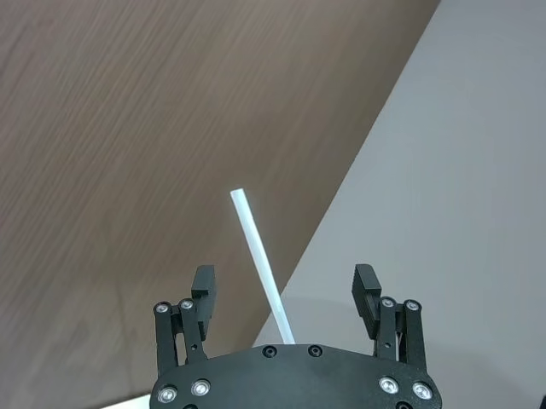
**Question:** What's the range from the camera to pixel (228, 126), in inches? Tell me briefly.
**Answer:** The z-distance from the camera to pixel (228, 126) is 16.7 in.

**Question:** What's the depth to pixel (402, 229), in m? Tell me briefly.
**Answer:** The camera is separated from pixel (402, 229) by 0.717 m.

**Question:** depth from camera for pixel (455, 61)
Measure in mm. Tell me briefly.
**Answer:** Pixel (455, 61) appears at a camera distance of 750 mm.

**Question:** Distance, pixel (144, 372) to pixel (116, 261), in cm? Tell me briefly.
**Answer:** Pixel (144, 372) and pixel (116, 261) are 23.2 cm apart.

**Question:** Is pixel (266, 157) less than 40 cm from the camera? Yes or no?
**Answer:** No.

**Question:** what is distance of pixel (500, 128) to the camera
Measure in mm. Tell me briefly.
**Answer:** Looking through the camera, pixel (500, 128) is about 672 mm away.

